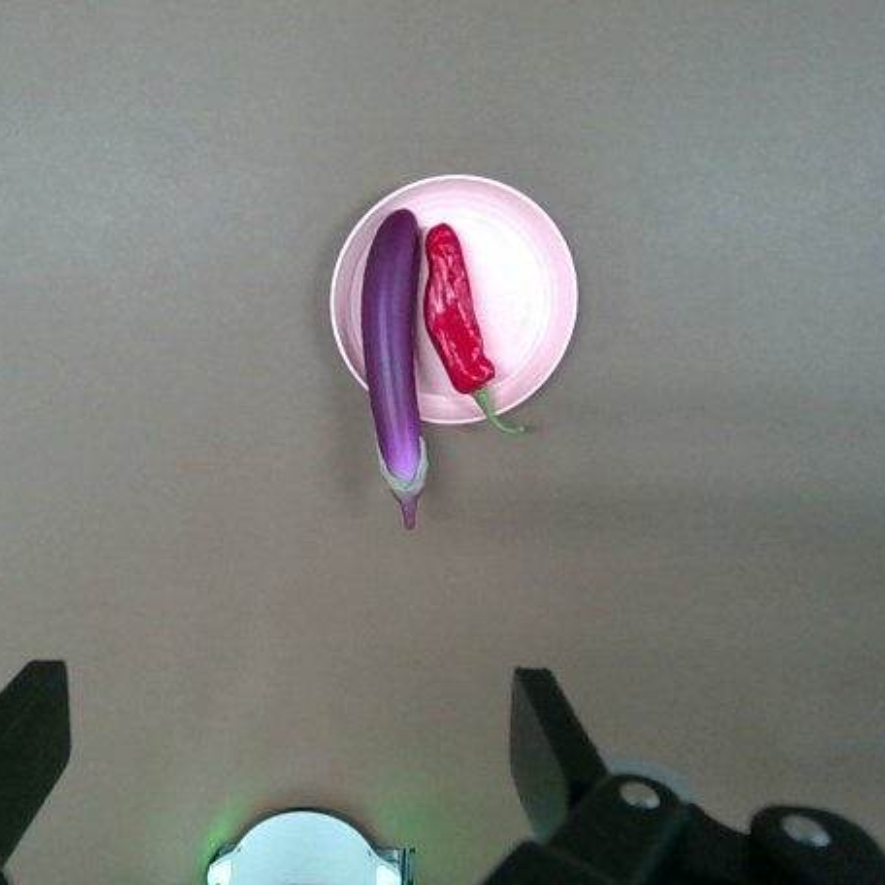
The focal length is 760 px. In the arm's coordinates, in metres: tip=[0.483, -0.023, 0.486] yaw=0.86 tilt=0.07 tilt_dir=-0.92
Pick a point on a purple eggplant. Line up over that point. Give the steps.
Purple eggplant: pixel (391, 282)
Where the gripper would land: (334, 411)
Offset right in the image ~ 0.047 m
Offset up in the image ~ 0.106 m
Image right, in the arm's axes = (cos(yaw), sin(yaw)) = (cos(0.86), sin(0.86)) = (0.652, 0.758)
Image up, in the arm's axes = (-sin(yaw), cos(yaw)) = (-0.758, 0.652)
Move = offset right * image right + offset up * image up = 0.047 * (0.652, 0.758) + 0.106 * (-0.758, 0.652) = (-0.050, 0.105) m
New position = tip + move = (0.483, -0.023) + (-0.050, 0.105) = (0.433, 0.082) m
Distance to move = sqrt((-0.050)**2 + 0.105**2) = 0.116 m
Already lined up (within 0.02 m)? 0.116 >= 0.02, so no
